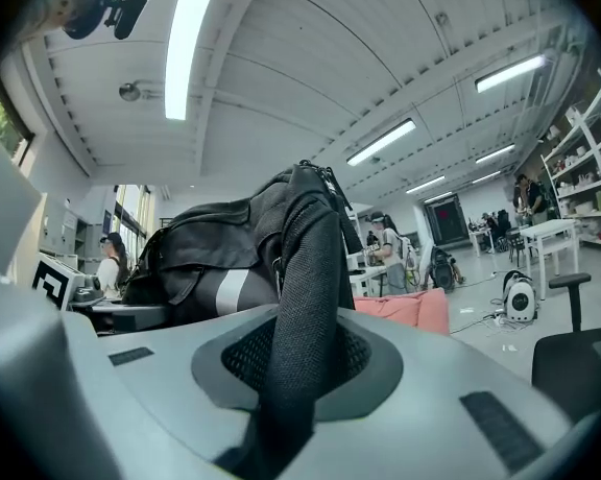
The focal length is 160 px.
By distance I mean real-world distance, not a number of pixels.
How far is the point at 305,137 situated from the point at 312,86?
87.7cm

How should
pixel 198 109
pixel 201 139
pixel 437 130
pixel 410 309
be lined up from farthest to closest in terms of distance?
pixel 437 130 > pixel 201 139 > pixel 198 109 > pixel 410 309

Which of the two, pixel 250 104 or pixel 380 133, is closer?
pixel 250 104

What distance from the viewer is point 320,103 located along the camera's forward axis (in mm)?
1572

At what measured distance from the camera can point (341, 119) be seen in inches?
73.37

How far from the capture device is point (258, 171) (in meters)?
2.925

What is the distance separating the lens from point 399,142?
2443 mm

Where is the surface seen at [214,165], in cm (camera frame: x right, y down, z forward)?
(-153.6, -130.4, 242.1)

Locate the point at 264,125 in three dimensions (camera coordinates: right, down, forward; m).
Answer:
(-0.498, -1.546, 1.811)

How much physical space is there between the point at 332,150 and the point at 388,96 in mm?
1219

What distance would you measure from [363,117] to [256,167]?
80.78 inches

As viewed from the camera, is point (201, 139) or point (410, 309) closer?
point (410, 309)

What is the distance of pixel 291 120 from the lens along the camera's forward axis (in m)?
1.798

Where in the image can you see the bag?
[214, 247]

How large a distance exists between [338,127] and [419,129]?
5.335 feet

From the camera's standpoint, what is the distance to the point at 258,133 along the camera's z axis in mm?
1924

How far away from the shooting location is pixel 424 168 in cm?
349.0

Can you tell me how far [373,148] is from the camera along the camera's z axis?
2.059m
